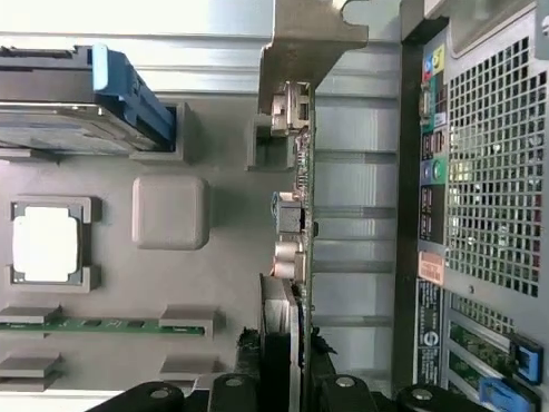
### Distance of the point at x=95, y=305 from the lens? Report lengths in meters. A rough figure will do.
Roughly 0.30 m

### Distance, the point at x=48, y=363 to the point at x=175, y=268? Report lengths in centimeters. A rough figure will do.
Roughly 11 cm

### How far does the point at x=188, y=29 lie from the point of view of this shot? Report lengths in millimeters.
Roughly 306 mm

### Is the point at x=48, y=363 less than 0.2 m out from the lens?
No

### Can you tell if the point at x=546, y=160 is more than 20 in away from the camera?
No

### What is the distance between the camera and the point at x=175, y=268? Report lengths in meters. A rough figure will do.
Roughly 0.30 m

